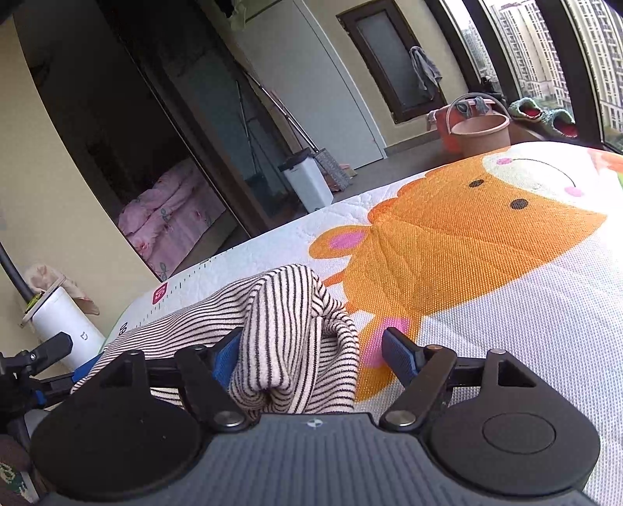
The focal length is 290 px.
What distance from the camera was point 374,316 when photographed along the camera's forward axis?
17.6 cm

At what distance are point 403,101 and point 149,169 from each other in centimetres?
196.7

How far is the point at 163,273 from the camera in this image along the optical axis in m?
1.61

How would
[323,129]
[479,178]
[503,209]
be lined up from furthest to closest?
[323,129]
[479,178]
[503,209]

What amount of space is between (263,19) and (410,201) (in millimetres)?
2231

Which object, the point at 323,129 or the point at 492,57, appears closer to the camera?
the point at 492,57

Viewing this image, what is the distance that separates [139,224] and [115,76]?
0.99 meters

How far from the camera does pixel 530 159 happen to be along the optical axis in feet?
0.67

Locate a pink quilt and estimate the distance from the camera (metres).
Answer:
(171, 218), 1.700 metres

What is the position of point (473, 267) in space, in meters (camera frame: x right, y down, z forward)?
(0.094, 0.001, 0.155)

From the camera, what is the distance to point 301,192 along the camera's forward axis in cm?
178.2

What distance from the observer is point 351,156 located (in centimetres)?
214.2

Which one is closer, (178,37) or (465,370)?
(465,370)

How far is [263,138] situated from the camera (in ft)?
6.84

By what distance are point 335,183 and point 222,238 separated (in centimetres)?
95.3

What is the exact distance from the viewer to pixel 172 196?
1.71 meters

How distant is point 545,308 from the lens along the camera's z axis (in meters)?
0.11

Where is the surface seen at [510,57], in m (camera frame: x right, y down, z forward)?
(0.916, -0.980, 0.859)
